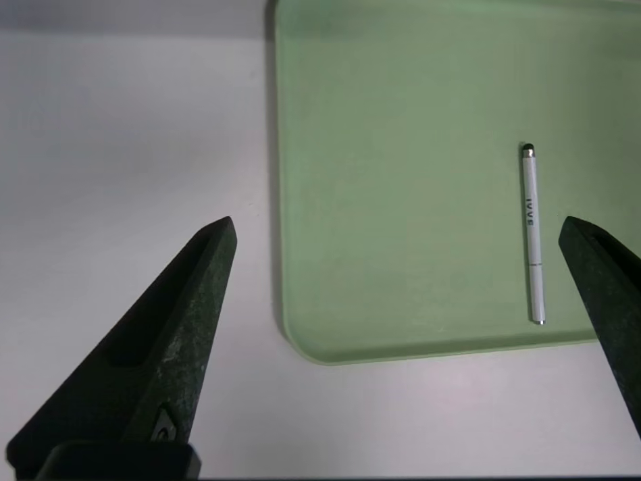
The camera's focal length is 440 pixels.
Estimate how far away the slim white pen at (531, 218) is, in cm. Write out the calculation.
Physical size ≈ 14.0 cm
Edge pixels: (527, 143), (538, 324)
Size in the image = √((538 − 527)² + (324 − 143)²) = 181 px
Depth = focal length × physical size ÷ size in the image = 440 × 14.0 ÷ 181 = 34.0 cm
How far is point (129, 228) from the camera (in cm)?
28.7
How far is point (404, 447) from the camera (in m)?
0.332
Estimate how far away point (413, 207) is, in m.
0.322
